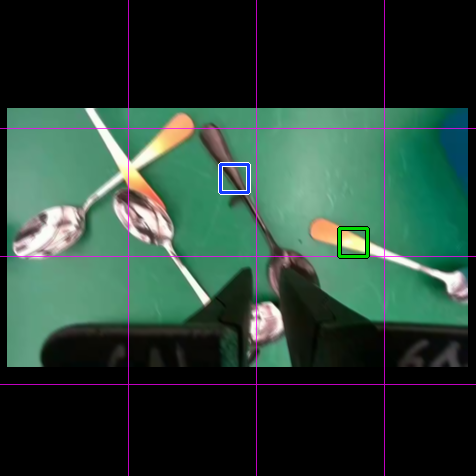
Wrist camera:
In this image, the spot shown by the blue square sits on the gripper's left.
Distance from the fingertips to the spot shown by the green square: 13.3 centimetres.
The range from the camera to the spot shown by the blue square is 19.7 centimetres.
